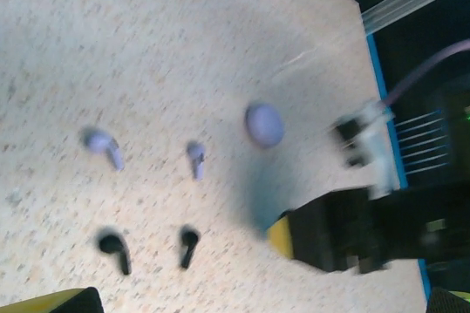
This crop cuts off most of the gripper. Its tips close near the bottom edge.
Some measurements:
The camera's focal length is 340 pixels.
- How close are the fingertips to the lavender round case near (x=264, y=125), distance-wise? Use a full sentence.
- The gap from the gripper tips to the lavender round case near (x=264, y=125) is around 0.292m.
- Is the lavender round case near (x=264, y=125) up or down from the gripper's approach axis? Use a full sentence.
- In the end effector's frame, pointing straight at the lavender round case near (x=264, y=125) requires the gripper to move down.
